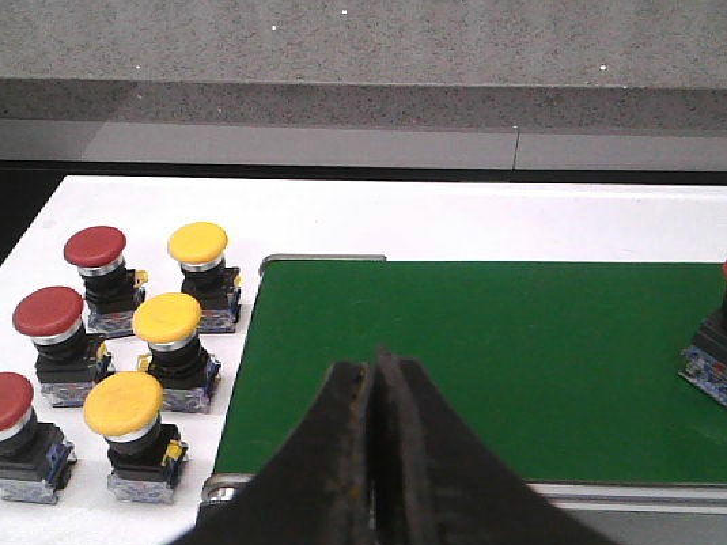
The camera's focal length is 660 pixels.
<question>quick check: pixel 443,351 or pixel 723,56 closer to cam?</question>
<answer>Pixel 443,351</answer>
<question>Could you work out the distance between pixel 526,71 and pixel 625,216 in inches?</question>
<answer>5.8 inches</answer>
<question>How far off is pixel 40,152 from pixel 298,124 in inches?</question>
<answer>9.8 inches</answer>
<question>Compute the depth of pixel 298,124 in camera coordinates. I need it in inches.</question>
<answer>22.7 inches</answer>
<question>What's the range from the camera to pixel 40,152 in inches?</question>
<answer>24.5 inches</answer>
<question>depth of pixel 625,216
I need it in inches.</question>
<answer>21.9 inches</answer>
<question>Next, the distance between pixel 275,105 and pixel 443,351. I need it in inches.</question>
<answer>11.7 inches</answer>
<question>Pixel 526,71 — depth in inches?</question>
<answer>21.6 inches</answer>
